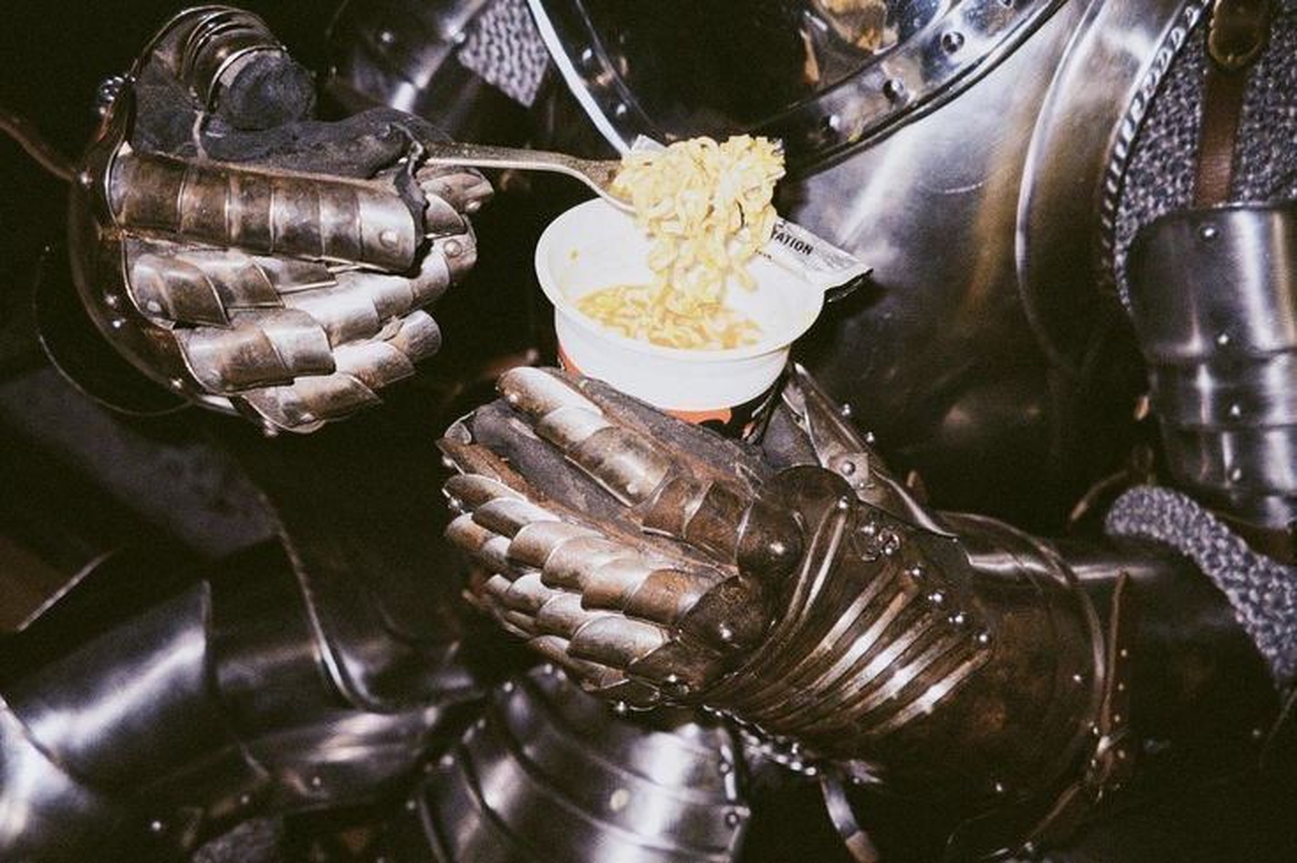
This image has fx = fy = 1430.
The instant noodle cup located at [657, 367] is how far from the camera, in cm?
46.0 centimeters
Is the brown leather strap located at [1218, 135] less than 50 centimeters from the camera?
No
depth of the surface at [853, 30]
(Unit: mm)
587 millimeters
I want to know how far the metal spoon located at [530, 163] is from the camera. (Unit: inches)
19.1 inches
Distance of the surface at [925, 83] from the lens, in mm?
584 millimeters
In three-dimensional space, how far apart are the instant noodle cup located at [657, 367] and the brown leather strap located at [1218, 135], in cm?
28.5 centimeters
